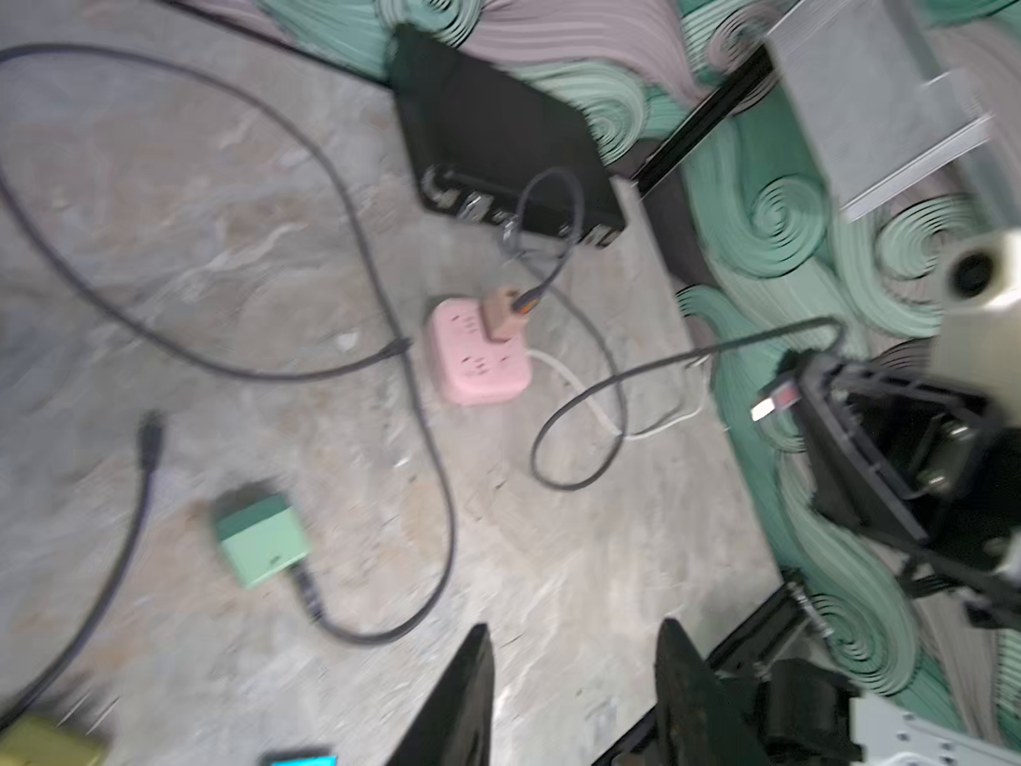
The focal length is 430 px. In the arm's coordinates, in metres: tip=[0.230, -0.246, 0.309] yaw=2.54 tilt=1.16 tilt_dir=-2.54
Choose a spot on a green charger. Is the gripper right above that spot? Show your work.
Green charger: at (261, 535)
Going straight down, the gripper lands at: (298, 662)
Offset right in the picture ≈ -0.046 m
Offset up in the picture ≈ 0.065 m
Picture right, in the arm's axes = (cos(yaw), sin(yaw)) = (cos(2.54), sin(2.54)) = (-0.824, 0.566)
Picture up, in the arm's axes = (-sin(yaw), cos(yaw)) = (-0.566, -0.824)
Move = offset right × picture right + offset up × picture up = -0.046 × (-0.824, 0.566) + 0.065 × (-0.566, -0.824) = (0.001, -0.080) m
Target = tip + move = (0.230, -0.246) + (0.001, -0.080) = (0.231, -0.326) m
Distance to move = √(0.001² + (-0.080)²) = 0.080 m
Lined up (within 0.02 m)? 0.080 ≥ 0.02, so no
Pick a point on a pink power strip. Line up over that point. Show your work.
Pink power strip: at (483, 371)
Going straight down, the gripper lands at: (298, 662)
Offset right in the picture ≈ 0.083 m
Offset up in the picture ≈ 0.231 m
Picture right, in the arm's axes = (cos(yaw), sin(yaw)) = (cos(2.54), sin(2.54)) = (-0.824, 0.566)
Picture up, in the arm's axes = (-sin(yaw), cos(yaw)) = (-0.566, -0.824)
Move = offset right × picture right + offset up × picture up = 0.083 × (-0.824, 0.566) + 0.231 × (-0.566, -0.824) = (-0.199, -0.143) m
Target = tip + move = (0.230, -0.246) + (-0.199, -0.143) = (0.031, -0.389) m
Distance to move = √((-0.199)² + (-0.143)²) = 0.245 m
Already lined up (within 0.02 m)? 0.245 ≥ 0.02, so no
